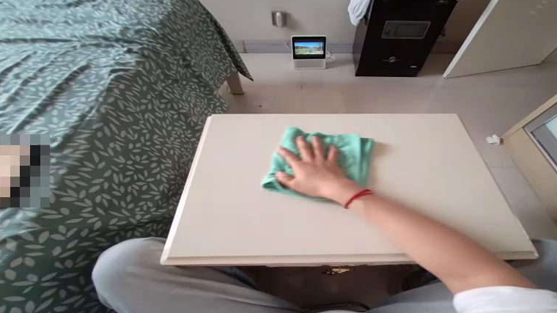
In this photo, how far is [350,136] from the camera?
0.440m

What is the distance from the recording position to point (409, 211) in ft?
0.844

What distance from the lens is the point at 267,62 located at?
5.502ft

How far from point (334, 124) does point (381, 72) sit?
1.331 meters

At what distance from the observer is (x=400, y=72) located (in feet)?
5.063

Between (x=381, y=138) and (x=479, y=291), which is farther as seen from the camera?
(x=381, y=138)

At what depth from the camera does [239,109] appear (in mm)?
1504

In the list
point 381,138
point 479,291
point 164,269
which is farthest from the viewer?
point 381,138

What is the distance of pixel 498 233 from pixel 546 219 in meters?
1.197

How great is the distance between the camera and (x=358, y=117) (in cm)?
51.4

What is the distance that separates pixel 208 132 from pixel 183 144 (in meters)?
0.257

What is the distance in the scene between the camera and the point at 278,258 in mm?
293

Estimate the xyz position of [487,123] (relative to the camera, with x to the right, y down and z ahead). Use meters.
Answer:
(1.781, -0.380, 1.852)

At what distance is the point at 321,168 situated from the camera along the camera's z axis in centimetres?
35.8

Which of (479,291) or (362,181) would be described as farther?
(362,181)

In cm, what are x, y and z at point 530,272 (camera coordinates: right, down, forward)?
(38.7, 22.8, 25.6)

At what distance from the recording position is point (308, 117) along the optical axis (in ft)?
1.756

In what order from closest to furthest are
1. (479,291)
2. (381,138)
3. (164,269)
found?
1. (479,291)
2. (164,269)
3. (381,138)

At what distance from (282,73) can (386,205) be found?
154.2 centimetres

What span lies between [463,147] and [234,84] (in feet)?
4.280

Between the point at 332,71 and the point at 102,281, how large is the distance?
1.721 meters

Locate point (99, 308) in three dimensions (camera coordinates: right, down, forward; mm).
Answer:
(-306, 340, 363)
